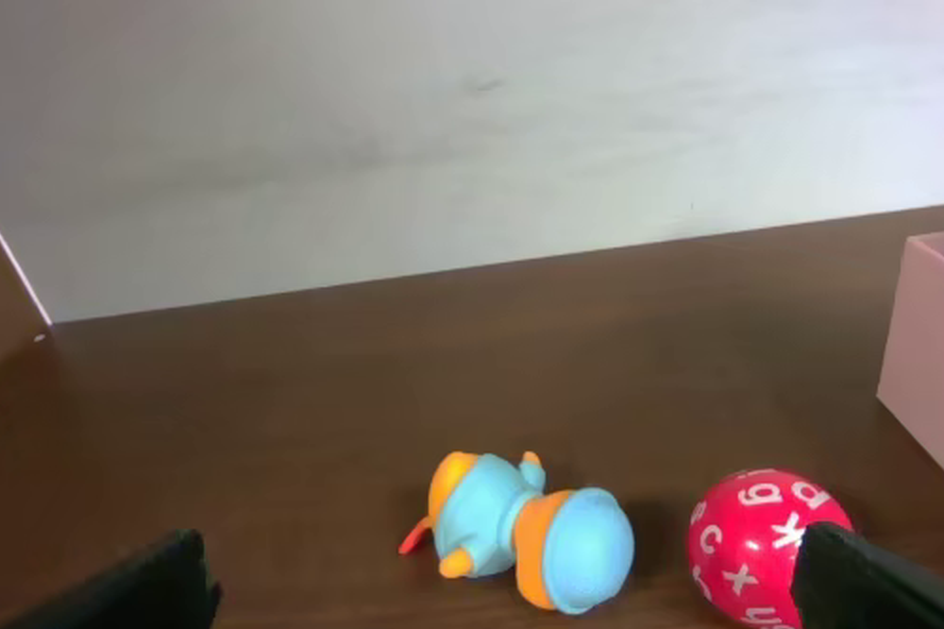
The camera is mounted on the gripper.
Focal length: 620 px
To place a caption next to the red ball inside the gap between the red ball and the gripper, should it sit to the left or right of the red ball? -> left
In a mirror-image copy of this photo, is the duck toy to the right or left of the red ball? -> right
